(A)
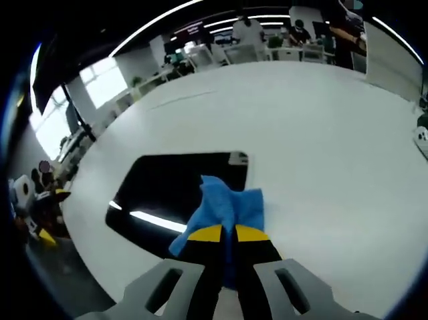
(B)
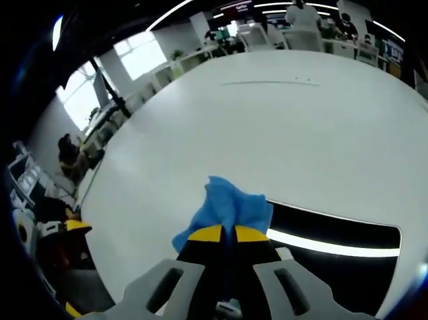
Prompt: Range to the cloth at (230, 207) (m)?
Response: 0.115 m.

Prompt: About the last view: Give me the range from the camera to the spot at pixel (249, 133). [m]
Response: 0.211 m.

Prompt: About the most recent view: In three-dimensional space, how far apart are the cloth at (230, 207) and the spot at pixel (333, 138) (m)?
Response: 0.171 m.

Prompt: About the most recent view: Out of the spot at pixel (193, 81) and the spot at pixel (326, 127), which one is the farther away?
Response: The spot at pixel (193, 81).

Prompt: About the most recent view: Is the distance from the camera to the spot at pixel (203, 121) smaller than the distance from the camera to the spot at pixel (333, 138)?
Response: No.

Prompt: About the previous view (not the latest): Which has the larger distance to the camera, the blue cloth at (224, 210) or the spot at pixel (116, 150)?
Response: The spot at pixel (116, 150).

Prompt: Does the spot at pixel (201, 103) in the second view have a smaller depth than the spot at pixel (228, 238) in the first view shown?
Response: No.

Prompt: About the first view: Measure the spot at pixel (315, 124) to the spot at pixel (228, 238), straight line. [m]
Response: 0.235 m.

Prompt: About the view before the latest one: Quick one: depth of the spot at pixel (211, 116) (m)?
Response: 0.304 m.

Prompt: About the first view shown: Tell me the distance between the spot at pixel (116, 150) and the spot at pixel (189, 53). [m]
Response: 1.970 m.

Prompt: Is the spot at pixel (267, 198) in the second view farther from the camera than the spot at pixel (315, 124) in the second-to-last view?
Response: No.

